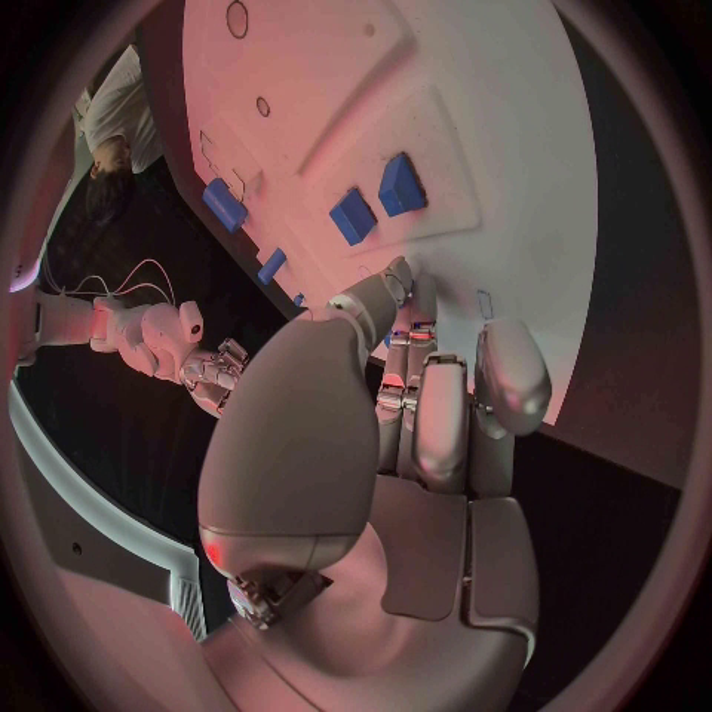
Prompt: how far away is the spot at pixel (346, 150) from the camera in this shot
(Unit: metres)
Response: roughly 0.085 metres

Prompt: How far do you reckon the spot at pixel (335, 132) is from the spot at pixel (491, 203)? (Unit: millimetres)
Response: roughly 84 millimetres

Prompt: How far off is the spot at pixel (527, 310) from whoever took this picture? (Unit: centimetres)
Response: roughly 9.1 centimetres

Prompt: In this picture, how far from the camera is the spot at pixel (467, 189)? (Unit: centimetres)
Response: roughly 6.7 centimetres

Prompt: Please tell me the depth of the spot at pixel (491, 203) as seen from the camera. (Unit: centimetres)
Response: roughly 6.8 centimetres

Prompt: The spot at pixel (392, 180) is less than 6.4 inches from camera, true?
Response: yep

